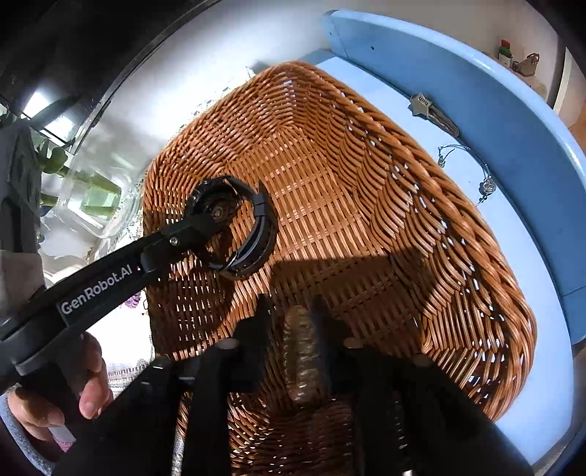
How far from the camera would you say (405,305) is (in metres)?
0.113

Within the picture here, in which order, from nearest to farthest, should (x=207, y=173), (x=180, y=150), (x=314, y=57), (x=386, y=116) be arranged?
(x=386, y=116)
(x=180, y=150)
(x=207, y=173)
(x=314, y=57)

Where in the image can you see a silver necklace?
(465,168)

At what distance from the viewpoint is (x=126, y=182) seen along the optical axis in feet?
1.074

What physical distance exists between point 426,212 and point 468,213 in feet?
0.070

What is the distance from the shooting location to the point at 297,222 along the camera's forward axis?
0.527 ft

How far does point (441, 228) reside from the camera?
0.082 m

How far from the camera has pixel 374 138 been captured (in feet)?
0.345

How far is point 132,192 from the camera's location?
335 millimetres

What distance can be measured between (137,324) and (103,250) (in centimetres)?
26.9

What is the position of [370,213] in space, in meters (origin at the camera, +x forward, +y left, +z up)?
(0.136, -0.050, 0.019)

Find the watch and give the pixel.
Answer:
(249,227)

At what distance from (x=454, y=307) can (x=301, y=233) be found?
10.8 cm

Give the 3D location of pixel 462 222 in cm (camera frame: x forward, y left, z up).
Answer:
(7.0, -6.8, 0.8)

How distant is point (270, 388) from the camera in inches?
5.07

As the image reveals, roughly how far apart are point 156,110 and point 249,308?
342mm

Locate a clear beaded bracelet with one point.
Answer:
(302, 355)

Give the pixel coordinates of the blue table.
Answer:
(513,121)

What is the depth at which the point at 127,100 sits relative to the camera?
0.226 meters

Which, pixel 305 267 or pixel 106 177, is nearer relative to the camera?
pixel 305 267

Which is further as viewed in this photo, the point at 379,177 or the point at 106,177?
the point at 106,177
